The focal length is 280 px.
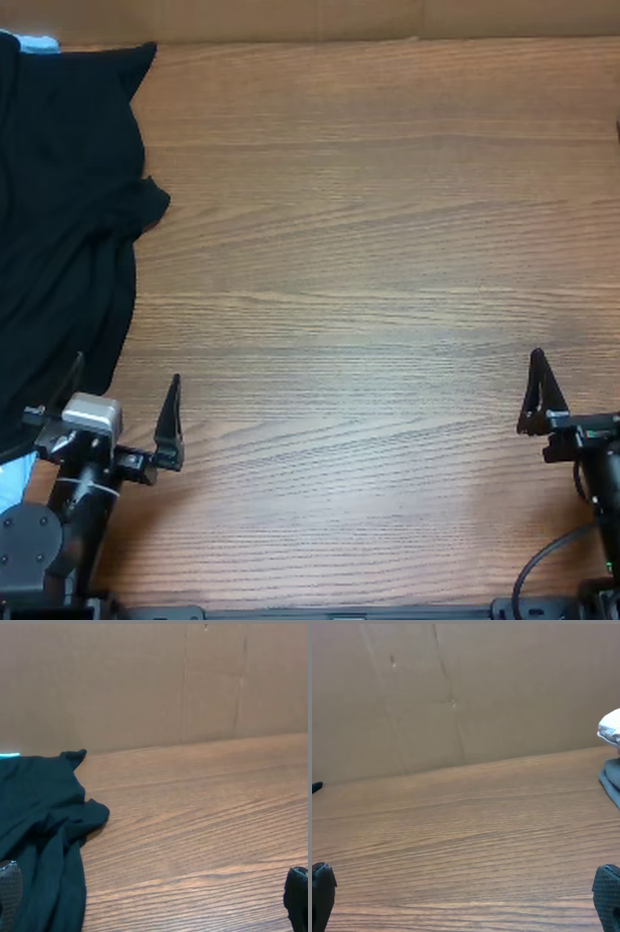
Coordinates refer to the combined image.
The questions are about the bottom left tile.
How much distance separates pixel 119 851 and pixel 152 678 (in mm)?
375

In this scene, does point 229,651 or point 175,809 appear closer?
point 175,809

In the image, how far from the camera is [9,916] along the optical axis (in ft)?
0.291

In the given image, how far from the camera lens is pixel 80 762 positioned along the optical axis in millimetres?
576

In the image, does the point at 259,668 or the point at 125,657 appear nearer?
the point at 125,657

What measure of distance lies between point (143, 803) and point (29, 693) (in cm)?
31.2

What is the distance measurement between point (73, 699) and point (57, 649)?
94 mm

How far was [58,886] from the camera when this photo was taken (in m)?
0.274

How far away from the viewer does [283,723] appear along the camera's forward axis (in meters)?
0.721

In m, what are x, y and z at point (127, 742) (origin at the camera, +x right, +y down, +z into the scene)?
(-0.061, -0.080, 0.632)

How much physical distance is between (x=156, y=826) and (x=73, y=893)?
0.153 m

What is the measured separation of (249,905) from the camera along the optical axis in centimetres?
28.3

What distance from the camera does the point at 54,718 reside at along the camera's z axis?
567mm

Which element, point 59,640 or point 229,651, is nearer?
point 59,640

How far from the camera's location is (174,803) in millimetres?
445

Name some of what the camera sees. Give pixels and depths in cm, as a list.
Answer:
- brown cardboard wall (136, 675): 56.5 cm

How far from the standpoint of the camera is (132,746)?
2.101 ft

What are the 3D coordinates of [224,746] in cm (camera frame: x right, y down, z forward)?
(16.4, -7.3, 64.7)
